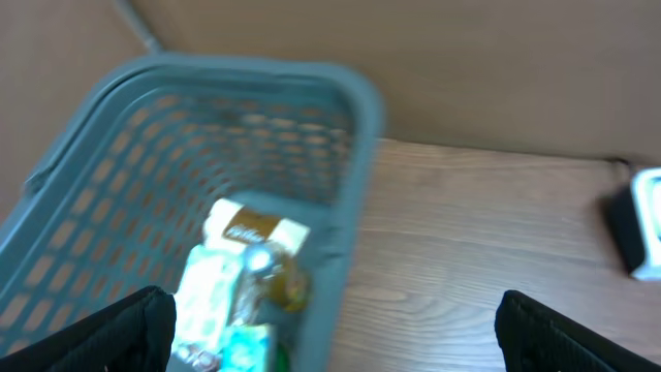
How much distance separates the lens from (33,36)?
0.43m

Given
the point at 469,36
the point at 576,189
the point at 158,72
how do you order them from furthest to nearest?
the point at 576,189 > the point at 469,36 > the point at 158,72

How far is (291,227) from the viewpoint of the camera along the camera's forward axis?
1.618 ft

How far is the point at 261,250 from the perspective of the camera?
324 mm

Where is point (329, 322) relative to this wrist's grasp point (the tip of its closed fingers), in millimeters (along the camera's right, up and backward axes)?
(0, -52, -117)

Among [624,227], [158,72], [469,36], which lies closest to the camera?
[158,72]

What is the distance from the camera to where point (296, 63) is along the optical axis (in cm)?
30.7

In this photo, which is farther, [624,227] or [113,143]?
[624,227]

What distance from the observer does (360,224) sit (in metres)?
0.53

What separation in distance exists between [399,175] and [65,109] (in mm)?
516

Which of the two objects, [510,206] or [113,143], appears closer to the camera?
[113,143]

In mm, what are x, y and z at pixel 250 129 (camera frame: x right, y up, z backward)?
(-96, 67, -396)

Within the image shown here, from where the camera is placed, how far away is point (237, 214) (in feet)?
1.66

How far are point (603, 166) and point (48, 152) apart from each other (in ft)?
2.35

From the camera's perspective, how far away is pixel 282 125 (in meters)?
0.37

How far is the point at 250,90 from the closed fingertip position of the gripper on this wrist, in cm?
28.6

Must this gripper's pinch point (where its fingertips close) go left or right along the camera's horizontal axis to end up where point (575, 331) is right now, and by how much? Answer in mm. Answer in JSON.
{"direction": "right", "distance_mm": 52}

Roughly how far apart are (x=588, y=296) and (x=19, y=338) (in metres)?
0.63

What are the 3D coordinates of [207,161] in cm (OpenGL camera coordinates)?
(-17.6, 3.5, -47.2)

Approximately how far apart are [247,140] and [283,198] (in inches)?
5.36

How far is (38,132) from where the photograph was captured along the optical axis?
457 mm

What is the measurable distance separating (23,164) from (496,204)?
0.67 m

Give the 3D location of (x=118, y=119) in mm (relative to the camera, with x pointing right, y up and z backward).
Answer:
(-226, 71, -353)

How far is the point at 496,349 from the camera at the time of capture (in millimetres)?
422

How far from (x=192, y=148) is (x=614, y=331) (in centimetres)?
58.2

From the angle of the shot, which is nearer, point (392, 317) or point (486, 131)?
point (392, 317)

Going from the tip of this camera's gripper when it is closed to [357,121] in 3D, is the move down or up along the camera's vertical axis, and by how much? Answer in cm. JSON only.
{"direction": "up", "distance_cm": 8.7}
